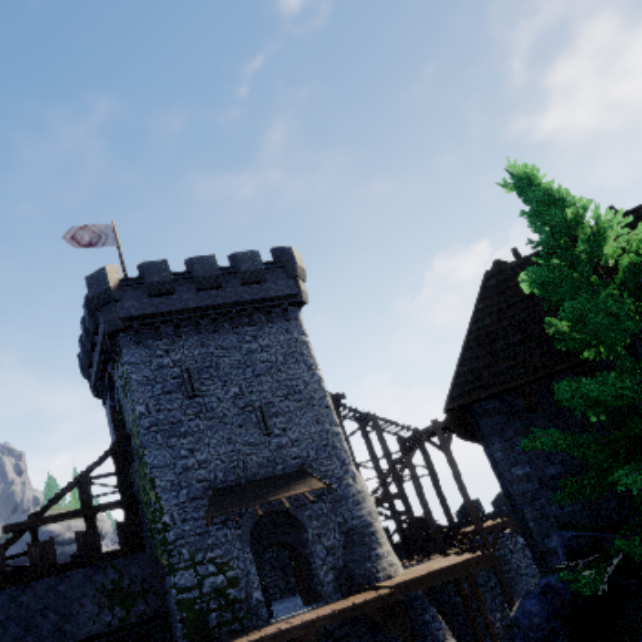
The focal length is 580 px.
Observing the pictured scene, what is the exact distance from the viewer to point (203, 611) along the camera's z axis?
76.8 feet

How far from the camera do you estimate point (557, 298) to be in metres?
11.1

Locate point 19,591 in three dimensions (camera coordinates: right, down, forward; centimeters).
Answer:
(-1235, 1110, 2215)

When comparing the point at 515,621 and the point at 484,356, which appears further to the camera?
the point at 515,621

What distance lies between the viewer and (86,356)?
32.6 m

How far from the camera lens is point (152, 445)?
25327mm

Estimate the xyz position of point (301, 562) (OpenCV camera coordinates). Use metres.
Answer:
(-1.12, 10.91, 26.70)

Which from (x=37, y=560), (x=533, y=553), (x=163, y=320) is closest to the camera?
(x=533, y=553)

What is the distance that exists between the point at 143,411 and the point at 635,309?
20.2 meters

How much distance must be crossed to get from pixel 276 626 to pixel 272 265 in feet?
56.7

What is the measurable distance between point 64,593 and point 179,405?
30.0ft

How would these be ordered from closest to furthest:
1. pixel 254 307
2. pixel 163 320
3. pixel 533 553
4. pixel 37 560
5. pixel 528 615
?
pixel 528 615 < pixel 533 553 < pixel 37 560 < pixel 163 320 < pixel 254 307

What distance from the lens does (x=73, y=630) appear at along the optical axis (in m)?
22.6

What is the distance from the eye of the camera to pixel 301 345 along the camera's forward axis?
30.8m

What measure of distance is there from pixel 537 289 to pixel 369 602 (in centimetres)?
1673

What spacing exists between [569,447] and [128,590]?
2065cm

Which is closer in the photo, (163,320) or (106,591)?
(106,591)

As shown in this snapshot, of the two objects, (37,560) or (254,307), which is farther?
(254,307)

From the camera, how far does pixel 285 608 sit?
27.7 m

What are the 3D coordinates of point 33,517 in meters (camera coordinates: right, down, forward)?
(-13.09, 8.96, 24.70)

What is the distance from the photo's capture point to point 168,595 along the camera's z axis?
2427 cm

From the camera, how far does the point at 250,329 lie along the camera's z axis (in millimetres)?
29985

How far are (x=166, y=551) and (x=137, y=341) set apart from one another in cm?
947
